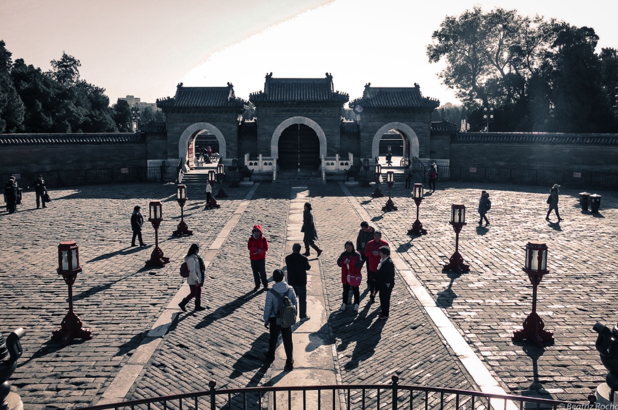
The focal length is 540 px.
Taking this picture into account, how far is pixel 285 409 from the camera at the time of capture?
22.1 ft

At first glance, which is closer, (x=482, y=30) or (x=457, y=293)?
(x=457, y=293)

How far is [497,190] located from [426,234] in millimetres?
12927

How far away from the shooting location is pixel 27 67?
50.4 meters

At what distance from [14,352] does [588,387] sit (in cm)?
674

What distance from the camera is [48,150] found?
30860mm

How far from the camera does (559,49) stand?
131 feet

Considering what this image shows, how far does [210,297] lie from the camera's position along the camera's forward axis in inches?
428

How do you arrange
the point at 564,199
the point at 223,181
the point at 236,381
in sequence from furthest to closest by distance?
the point at 223,181 → the point at 564,199 → the point at 236,381

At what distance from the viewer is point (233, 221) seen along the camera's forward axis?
62.2 feet

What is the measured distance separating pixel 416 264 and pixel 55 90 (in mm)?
43315

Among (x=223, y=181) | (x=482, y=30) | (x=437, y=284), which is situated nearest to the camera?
(x=437, y=284)

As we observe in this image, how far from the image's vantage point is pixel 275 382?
7.43 metres

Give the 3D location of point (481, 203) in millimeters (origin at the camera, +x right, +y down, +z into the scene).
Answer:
(5785, -61, 18085)

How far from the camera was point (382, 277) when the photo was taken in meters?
9.56

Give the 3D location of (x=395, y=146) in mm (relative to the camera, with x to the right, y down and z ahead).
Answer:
(8335, -5715, 52200)

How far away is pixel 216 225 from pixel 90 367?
10.7 m

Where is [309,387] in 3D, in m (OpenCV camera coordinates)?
(0.00, 1.87, 5.53)

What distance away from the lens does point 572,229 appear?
17588 mm

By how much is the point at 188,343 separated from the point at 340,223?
10602 millimetres

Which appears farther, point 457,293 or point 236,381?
point 457,293

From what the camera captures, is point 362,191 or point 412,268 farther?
point 362,191

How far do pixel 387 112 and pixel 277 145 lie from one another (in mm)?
7142
